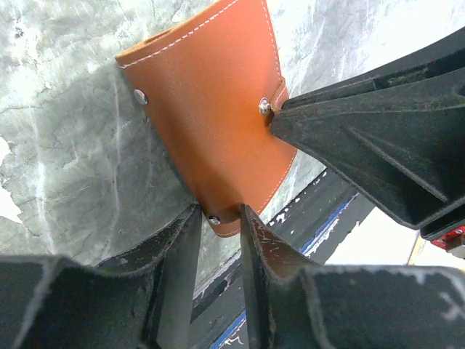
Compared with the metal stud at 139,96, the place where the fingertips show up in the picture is lower.
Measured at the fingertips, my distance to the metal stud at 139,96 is 7 cm.
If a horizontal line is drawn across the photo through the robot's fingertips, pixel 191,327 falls below it.
